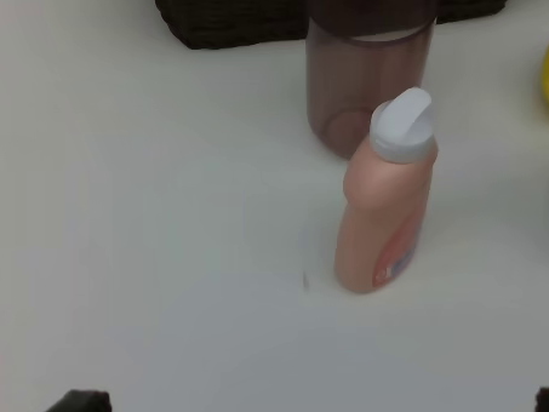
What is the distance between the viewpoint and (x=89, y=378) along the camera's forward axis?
327mm

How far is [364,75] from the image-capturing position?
0.35m

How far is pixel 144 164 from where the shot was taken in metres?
0.40

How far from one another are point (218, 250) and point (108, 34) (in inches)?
6.83

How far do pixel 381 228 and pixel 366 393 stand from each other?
0.07 metres

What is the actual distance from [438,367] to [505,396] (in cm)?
3.1

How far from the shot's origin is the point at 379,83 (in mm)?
352

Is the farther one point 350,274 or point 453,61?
point 453,61

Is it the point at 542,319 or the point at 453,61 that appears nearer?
the point at 542,319

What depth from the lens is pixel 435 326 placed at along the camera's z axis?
0.34 metres

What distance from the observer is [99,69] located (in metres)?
0.44

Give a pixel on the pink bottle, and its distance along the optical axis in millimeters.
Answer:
(385, 199), 302 millimeters

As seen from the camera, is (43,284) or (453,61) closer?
(43,284)

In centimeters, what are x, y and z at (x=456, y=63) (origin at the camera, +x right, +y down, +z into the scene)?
(11.1, -8.7, 45.0)

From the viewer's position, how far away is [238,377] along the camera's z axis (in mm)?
328

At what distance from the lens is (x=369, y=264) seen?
336mm

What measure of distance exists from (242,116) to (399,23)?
116 millimetres

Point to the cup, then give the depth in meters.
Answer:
(369, 53), 0.337 meters

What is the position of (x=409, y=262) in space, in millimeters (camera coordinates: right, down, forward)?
(67, 28, 362)
